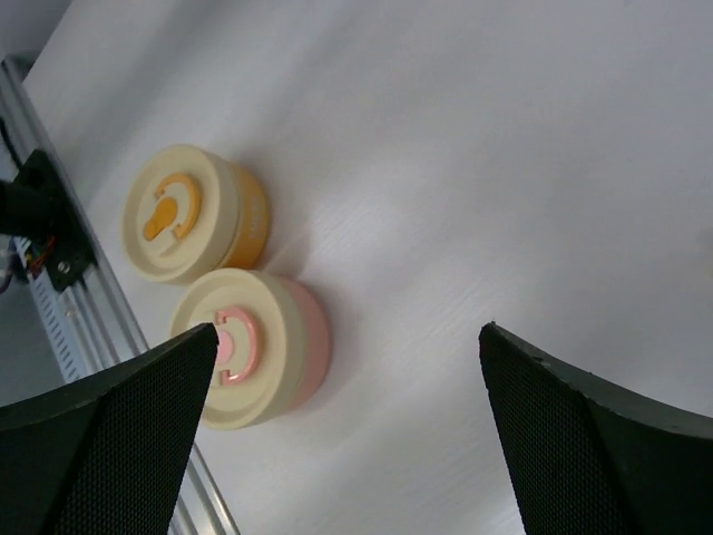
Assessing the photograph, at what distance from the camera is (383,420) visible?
0.319 metres

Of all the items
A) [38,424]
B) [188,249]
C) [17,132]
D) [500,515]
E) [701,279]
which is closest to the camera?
[38,424]

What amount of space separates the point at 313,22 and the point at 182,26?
0.582 feet

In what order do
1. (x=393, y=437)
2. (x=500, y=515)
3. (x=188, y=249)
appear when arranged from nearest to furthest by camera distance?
(x=500, y=515) < (x=393, y=437) < (x=188, y=249)

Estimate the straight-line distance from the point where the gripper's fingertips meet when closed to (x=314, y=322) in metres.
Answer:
0.182

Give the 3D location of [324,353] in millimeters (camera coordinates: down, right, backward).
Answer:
(63, -24, -335)

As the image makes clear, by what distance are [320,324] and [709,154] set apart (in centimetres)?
26.8

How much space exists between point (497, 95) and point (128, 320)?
1.355ft

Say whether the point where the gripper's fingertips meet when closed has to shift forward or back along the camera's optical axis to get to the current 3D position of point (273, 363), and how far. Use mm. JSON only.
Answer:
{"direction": "forward", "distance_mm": 145}

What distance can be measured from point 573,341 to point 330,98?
0.265 m

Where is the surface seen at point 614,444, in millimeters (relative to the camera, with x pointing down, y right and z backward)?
(29, 44, -73)

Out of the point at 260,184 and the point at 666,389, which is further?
the point at 260,184

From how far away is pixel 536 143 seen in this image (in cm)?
28.9

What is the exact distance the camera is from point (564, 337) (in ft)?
0.885

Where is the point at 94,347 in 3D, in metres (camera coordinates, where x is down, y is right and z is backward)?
(0.083, -0.288, -0.475)

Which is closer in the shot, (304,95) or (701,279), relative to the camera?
(701,279)

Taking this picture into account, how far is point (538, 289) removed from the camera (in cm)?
27.9

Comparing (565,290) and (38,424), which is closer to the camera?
(38,424)

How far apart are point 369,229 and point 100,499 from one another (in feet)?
0.904

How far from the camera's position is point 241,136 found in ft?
1.350

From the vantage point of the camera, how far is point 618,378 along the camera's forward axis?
254 millimetres

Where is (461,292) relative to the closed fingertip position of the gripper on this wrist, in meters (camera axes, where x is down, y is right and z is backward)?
(-0.005, 0.077, -0.153)

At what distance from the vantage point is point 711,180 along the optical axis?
24.3 centimetres

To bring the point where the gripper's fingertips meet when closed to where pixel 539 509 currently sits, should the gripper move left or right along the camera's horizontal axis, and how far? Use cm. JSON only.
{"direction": "right", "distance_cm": 4.7}

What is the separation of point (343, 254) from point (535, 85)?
18.1cm

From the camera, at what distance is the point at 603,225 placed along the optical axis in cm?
26.6

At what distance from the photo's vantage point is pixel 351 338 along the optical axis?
1.107ft
